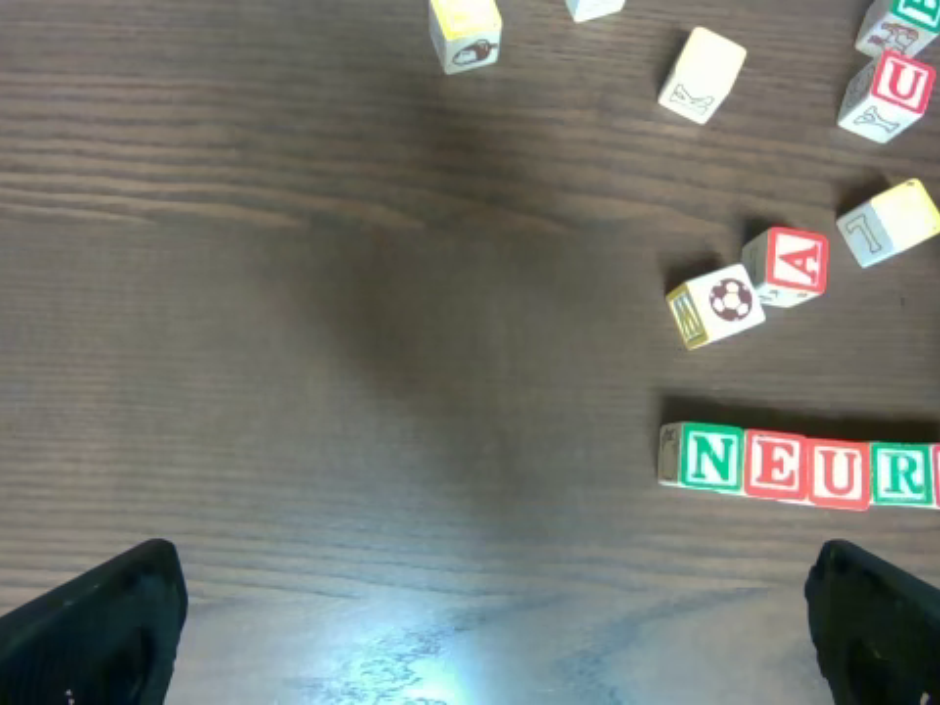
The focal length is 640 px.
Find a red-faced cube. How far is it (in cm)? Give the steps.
Pixel: (788, 253)
Edges: (747, 267), (827, 267)
Span in the image = 827 - 747 = 80 px
Actual span: about 3.7 cm
Distance from the camera = focal length * actual span / span in the image = 640 * 3.7 / 80 = 29.6 cm
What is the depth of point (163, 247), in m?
0.316
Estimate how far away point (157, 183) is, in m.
0.322
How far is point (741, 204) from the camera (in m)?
0.342
